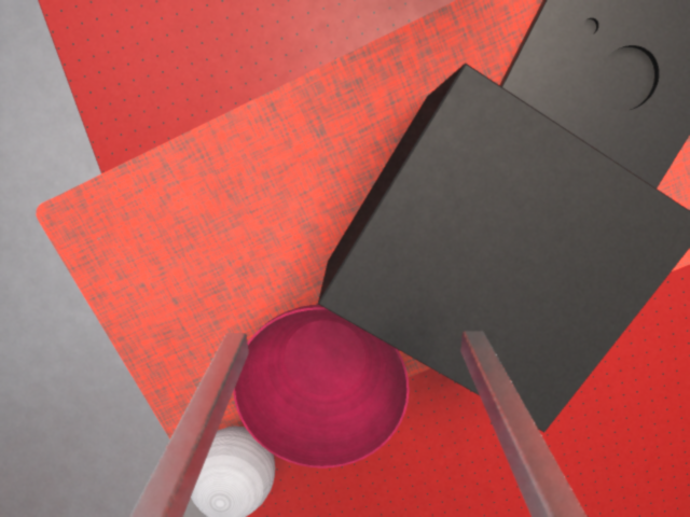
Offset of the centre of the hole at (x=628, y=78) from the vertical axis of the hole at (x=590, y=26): 0.04 metres
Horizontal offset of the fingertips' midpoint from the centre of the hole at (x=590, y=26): 0.19 metres
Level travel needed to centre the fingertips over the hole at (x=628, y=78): 0.19 metres
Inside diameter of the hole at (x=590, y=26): 0.01 metres
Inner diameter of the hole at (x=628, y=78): 0.04 metres
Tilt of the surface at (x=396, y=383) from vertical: 23 deg
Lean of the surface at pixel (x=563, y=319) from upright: 90 deg
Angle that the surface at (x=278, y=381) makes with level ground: 50 deg
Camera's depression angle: 78 deg
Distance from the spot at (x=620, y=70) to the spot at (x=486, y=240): 0.16 metres
